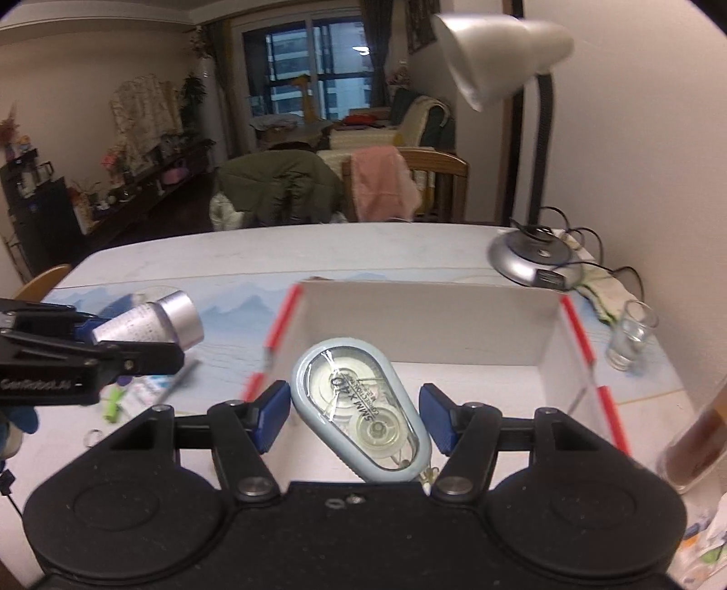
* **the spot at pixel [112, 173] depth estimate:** 2.6 meters
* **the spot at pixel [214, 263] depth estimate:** 0.6 meters
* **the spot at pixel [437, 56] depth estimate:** 2.0 meters
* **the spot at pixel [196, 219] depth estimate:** 3.0 meters
